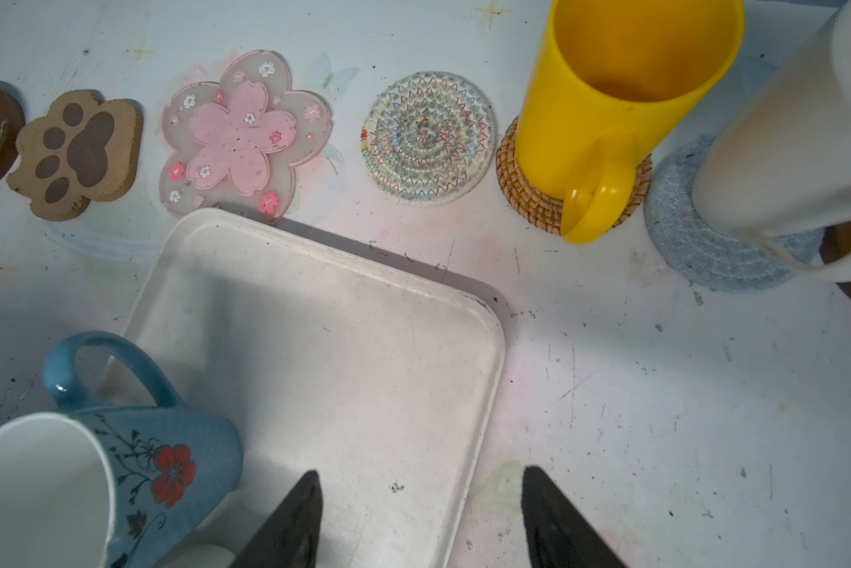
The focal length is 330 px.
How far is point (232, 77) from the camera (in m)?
0.297
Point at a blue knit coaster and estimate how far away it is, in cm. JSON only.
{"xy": [725, 264], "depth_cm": 21.8}
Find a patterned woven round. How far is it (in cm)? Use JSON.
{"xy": [428, 131], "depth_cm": 26.2}
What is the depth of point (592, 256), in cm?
23.4
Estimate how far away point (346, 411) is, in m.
0.230
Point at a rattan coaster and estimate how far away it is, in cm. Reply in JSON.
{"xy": [535, 204], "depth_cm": 23.9}
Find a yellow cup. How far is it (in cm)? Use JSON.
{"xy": [637, 52], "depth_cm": 19.1}
